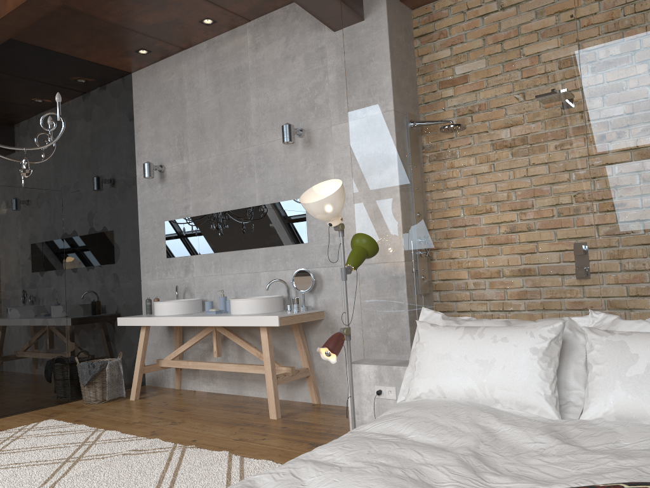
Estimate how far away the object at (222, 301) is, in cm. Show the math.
Opposite edges: (222, 290), (222, 312)
Actual size ~ 19.9 cm
Apparent size = 312 - 290 = 22 px
Focal length ~ 560 px
Depth = focal length * actual size / apparent size = 560 * 19.9 / 22 = 506.5 cm
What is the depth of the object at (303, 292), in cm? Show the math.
Opposite edges: (294, 272), (307, 309)
Actual size ~ 32.0 cm
Apparent size = sqrt((307 - 294)**2 + (309 - 272)**2) = 39 px
Depth = focal length * actual size / apparent size = 560 * 32.0 / 39 = 459.5 cm
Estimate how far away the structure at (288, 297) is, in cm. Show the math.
Opposite edges: (266, 286), (290, 310)
Actual size ~ 28.2 cm
Apparent size = sqrt((290 - 266)**2 + (310 - 286)**2) = 34 px
Depth = focal length * actual size / apparent size = 560 * 28.2 / 34 = 464.5 cm
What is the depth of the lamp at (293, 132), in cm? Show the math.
Opposite edges: (282, 133), (304, 133)
Actual size ~ 18.1 cm
Apparent size = 304 - 282 = 22 px
Depth = focal length * actual size / apparent size = 560 * 18.1 / 22 = 460.7 cm
